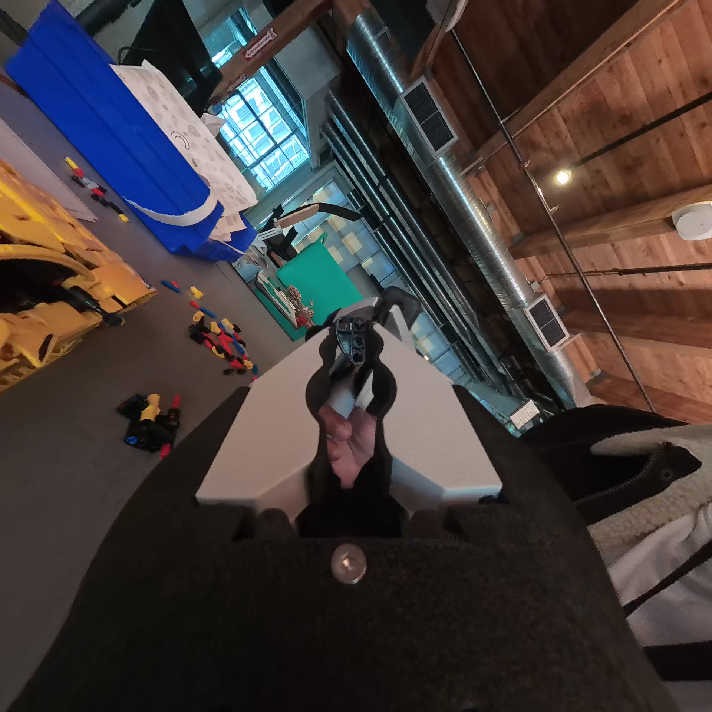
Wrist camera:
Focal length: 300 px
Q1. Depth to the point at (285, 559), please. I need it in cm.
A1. Around 5.0 cm.

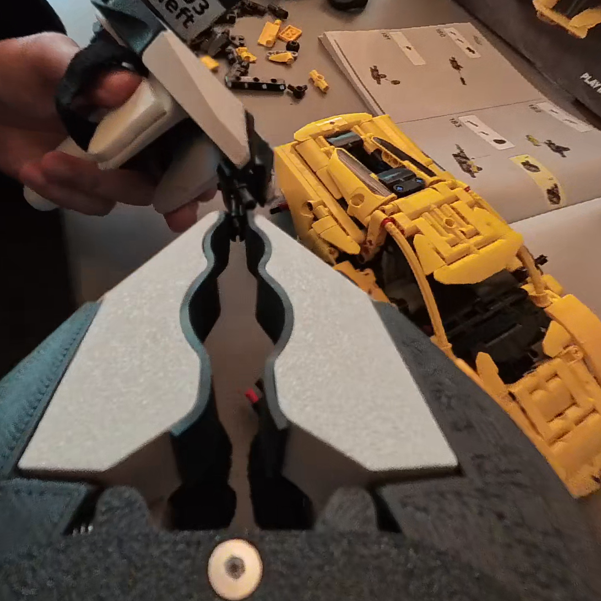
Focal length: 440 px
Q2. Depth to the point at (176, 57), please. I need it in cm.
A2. Around 14.7 cm.

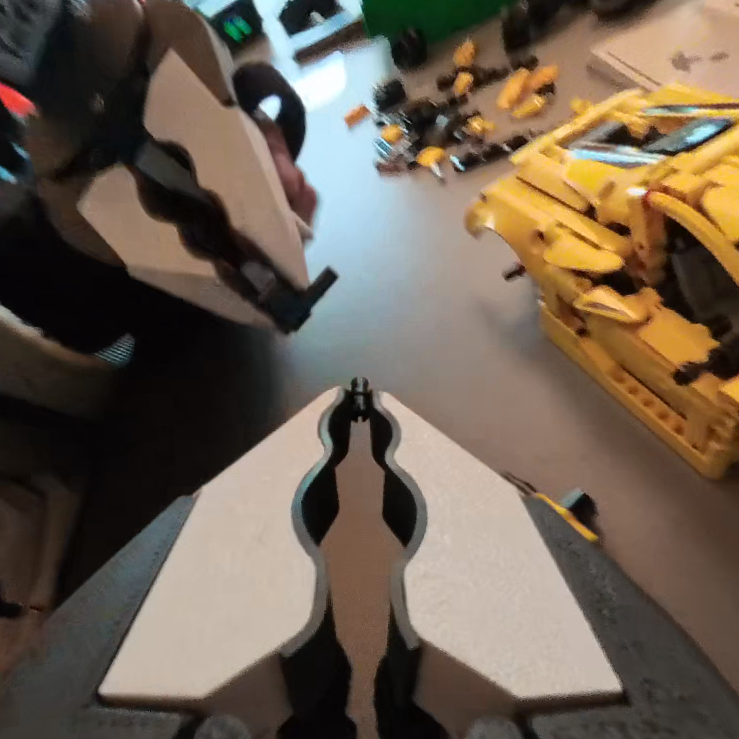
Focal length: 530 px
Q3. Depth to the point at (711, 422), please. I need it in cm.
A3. Around 16.4 cm.

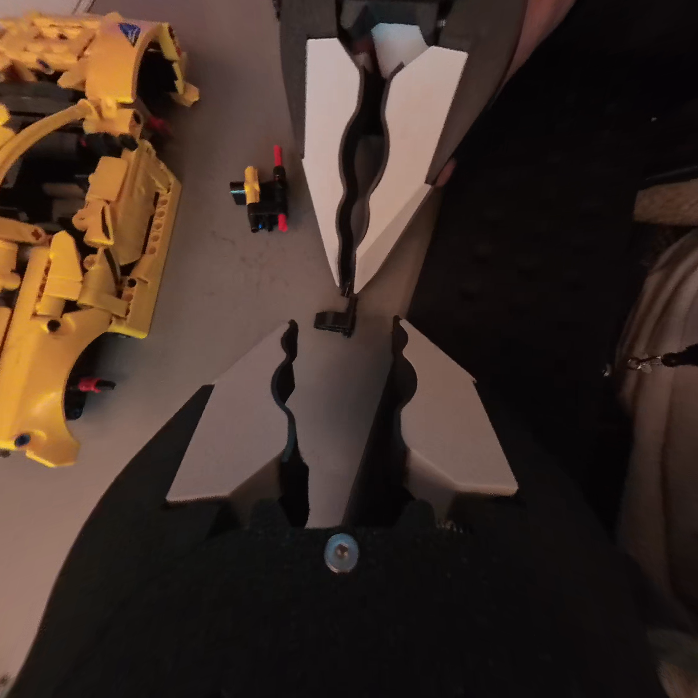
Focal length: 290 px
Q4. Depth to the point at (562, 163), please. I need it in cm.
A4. Around 16.1 cm.

